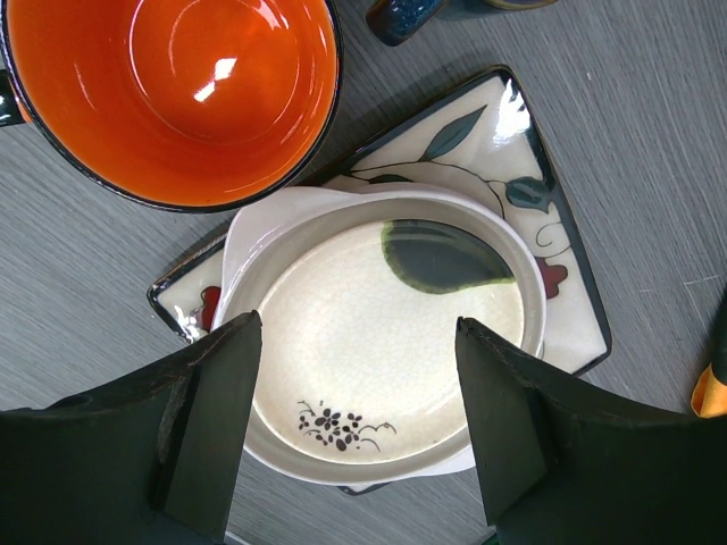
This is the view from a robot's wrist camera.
At what distance from the camera does the dark-blue cup near [403, 17] appear?
[A] 6 inches
[B] 1 inch
[C] 3 inches
[A]
Along the viewing direction, how far away is the orange mug near [170, 91]?
[A] 16 inches
[B] 7 inches
[B]
Compute the depth of pixel [189, 51] in camera coordinates.
[A] 7 inches
[B] 12 inches
[A]
Camera-to-large cream bowl near [386, 340] range?
[A] 15 inches
[B] 10 inches
[B]
